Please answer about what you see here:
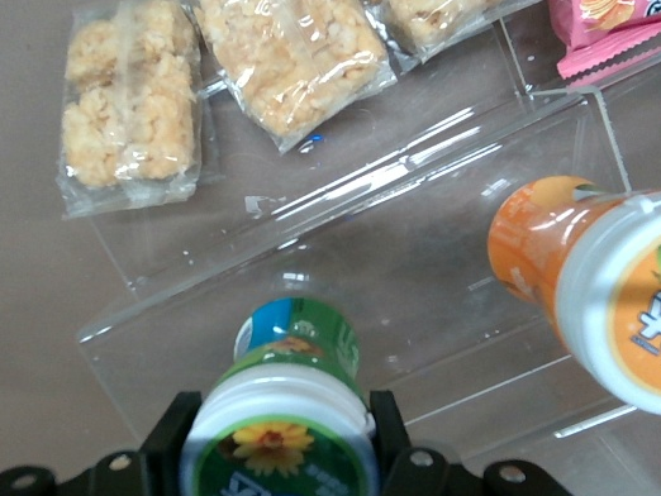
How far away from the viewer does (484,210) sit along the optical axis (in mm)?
261

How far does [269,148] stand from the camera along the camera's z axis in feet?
0.889

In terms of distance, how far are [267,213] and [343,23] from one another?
4.38 inches

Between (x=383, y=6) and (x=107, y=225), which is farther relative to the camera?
(x=107, y=225)

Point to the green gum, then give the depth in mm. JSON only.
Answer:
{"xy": [279, 444], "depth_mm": 122}

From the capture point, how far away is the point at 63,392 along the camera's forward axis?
0.309 meters

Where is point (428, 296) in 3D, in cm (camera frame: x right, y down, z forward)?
(5.7, 2.8, 28.5)

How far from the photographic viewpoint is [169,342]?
0.946 ft

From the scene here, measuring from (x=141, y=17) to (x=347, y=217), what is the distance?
0.146 meters

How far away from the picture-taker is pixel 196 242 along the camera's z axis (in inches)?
11.22

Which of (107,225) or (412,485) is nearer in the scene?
(412,485)

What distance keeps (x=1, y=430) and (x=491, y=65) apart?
0.377m

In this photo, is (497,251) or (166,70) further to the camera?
(166,70)

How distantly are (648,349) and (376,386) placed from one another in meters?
0.199

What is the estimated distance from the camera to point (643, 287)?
114mm

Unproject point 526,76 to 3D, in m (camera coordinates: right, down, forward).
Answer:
(0.104, -0.091, 0.260)

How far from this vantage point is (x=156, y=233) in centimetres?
28.4

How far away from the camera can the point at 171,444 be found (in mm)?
117
